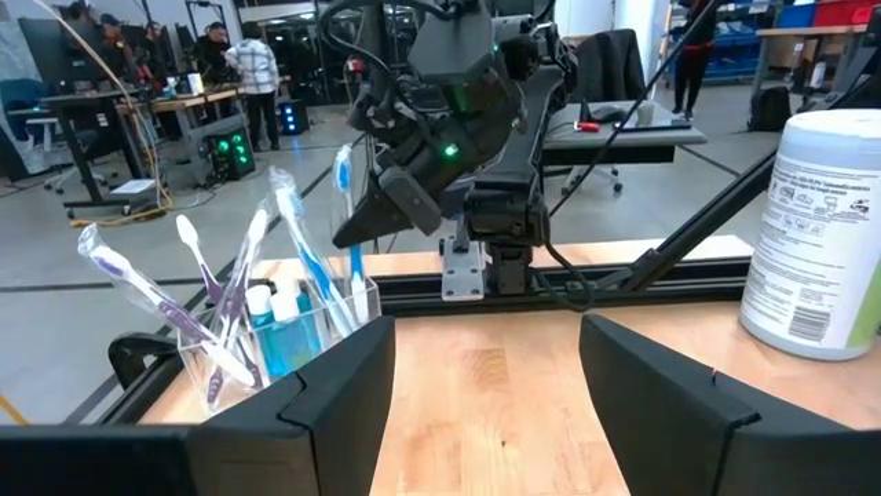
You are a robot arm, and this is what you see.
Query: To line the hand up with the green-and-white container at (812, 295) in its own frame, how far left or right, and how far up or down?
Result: Move the gripper 317 mm right and 114 mm down.
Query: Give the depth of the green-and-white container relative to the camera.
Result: Its depth is about 392 mm.
